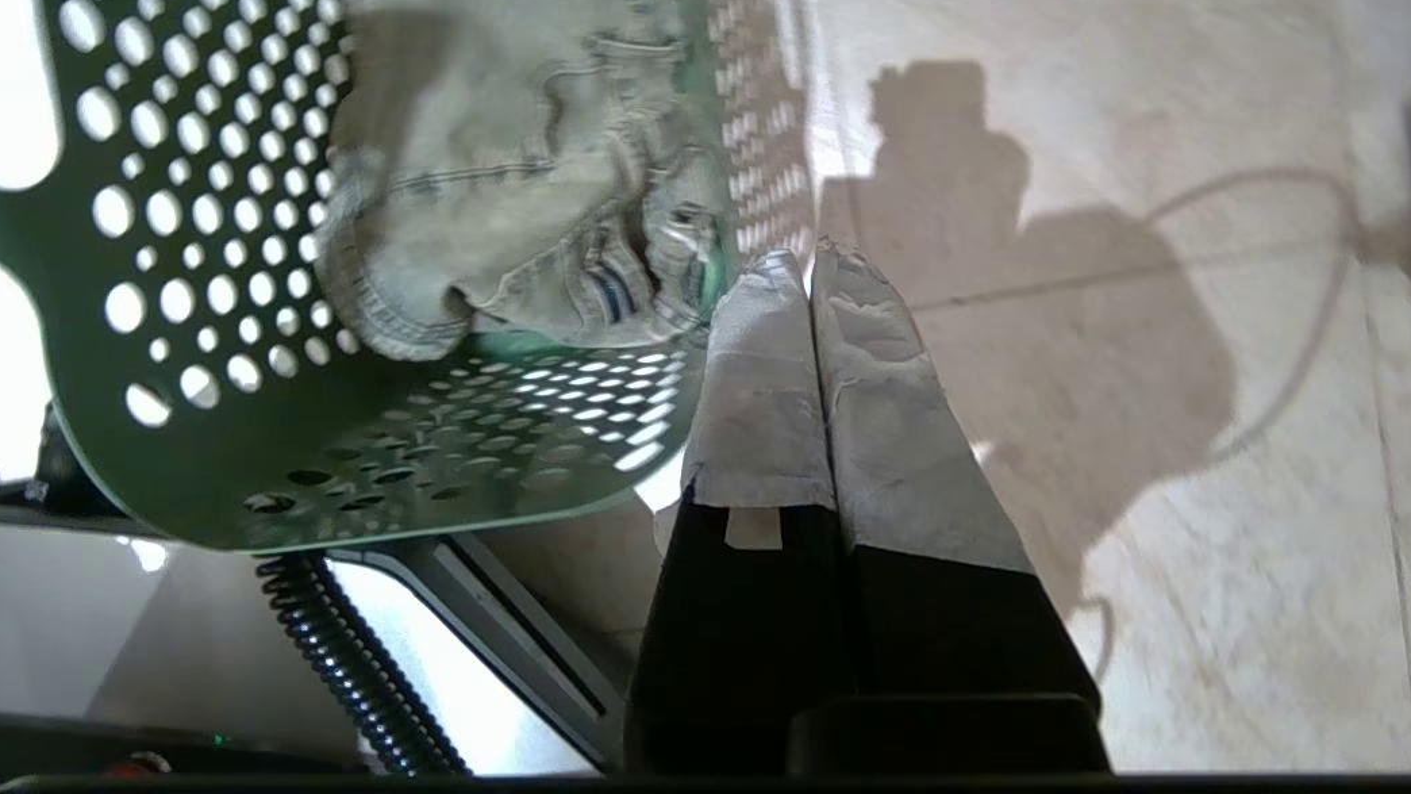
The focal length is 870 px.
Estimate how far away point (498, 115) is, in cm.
50.0
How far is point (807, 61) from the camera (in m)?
0.60
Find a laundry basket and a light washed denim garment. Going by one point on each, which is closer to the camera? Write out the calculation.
Laundry basket: at (265, 440), depth ≈ 39.4 cm
Light washed denim garment: at (523, 203), depth ≈ 48.8 cm
Depths: 39.4 < 48.8
Answer: laundry basket
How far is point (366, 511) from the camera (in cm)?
33.9
